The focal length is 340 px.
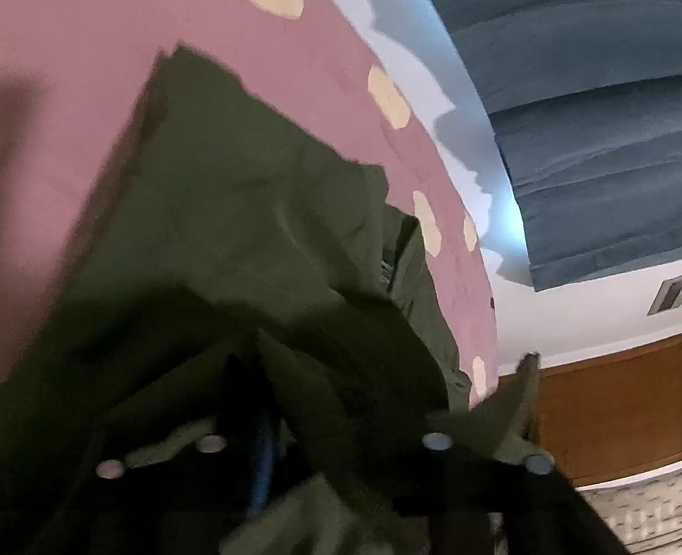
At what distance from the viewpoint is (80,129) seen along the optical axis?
103mm

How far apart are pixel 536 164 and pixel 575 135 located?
13.1cm

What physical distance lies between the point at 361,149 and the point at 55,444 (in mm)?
348

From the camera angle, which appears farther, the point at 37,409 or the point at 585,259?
the point at 585,259

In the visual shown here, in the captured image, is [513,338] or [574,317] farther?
[513,338]

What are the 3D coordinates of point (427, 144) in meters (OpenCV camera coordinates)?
(0.151, -0.232, 0.556)

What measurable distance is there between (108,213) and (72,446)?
0.091 m

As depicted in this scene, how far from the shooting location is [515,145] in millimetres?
661

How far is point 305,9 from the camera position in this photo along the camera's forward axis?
294 millimetres

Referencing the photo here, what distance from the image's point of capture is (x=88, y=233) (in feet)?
0.345

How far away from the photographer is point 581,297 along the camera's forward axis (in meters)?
1.368

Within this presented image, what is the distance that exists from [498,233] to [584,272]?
37.6 cm

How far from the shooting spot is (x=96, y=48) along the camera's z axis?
10.6 cm

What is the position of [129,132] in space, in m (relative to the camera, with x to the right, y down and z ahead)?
(-0.095, -0.068, 0.125)

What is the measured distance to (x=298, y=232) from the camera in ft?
0.663

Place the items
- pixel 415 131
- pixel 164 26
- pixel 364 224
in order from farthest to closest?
pixel 415 131
pixel 364 224
pixel 164 26

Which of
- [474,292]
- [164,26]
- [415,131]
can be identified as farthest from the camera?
[474,292]

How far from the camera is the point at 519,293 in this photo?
4.591 ft

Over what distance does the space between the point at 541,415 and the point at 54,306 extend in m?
2.531

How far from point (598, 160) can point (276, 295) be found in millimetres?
901

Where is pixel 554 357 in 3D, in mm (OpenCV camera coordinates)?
(1534, 547, 2072)

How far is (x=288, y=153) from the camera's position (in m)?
0.208

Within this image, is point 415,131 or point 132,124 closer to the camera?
point 132,124
